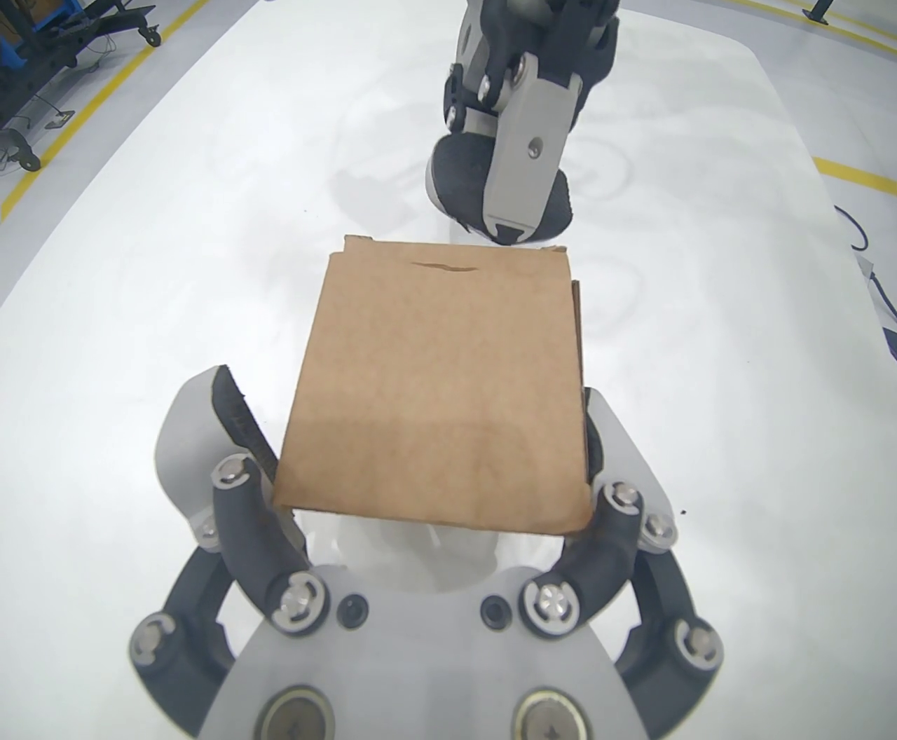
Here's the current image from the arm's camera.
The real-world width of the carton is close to 8.4 cm.
